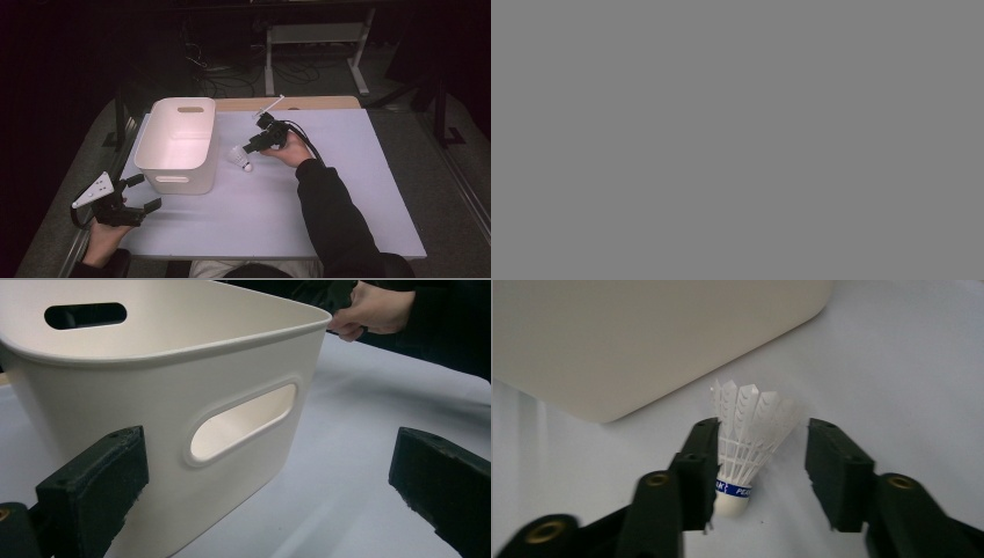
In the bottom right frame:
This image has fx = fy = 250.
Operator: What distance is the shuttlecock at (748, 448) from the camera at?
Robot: 15.3 centimetres
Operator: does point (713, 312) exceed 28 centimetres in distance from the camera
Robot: No
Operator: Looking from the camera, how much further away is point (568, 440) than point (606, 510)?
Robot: 3.6 centimetres
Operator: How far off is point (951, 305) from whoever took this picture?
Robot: 19.8 centimetres
